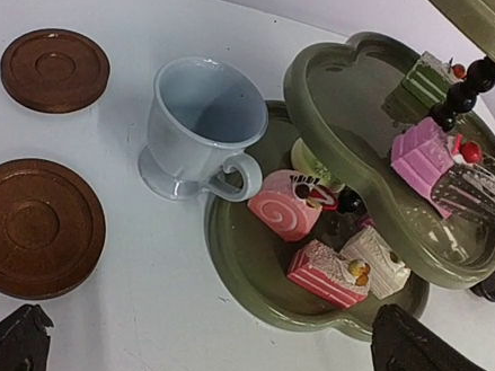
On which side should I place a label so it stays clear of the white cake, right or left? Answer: left
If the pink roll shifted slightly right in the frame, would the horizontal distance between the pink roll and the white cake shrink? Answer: yes
